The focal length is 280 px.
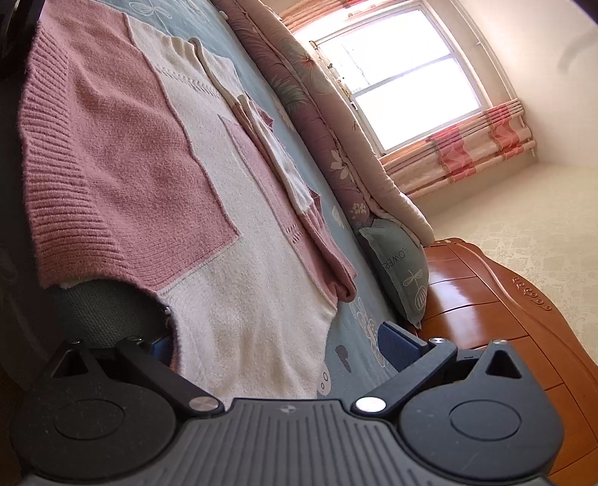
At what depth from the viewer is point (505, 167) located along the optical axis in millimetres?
2302

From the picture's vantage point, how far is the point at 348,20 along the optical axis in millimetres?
2148

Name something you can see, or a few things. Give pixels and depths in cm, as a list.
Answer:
- wooden headboard [488, 299]: 98.0 cm

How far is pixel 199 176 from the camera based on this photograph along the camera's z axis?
21.4cm

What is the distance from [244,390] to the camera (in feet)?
0.514

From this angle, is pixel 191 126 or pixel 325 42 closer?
pixel 191 126

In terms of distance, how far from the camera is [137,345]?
0.265 feet

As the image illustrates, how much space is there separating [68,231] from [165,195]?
0.273 ft

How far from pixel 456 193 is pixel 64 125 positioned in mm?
2955

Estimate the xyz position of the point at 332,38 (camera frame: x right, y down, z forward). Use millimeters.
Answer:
(363, -2096, 2332)

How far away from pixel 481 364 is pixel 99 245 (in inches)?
6.14

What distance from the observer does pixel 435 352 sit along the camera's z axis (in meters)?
0.082

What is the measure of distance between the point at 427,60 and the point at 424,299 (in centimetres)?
257.4

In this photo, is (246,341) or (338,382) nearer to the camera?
(246,341)

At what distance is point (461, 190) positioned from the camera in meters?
2.466

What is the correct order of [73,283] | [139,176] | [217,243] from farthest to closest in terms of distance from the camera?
1. [217,243]
2. [139,176]
3. [73,283]

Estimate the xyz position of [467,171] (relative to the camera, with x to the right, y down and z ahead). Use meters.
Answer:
(1.616, -0.700, 2.316)

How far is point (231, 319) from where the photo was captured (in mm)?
176
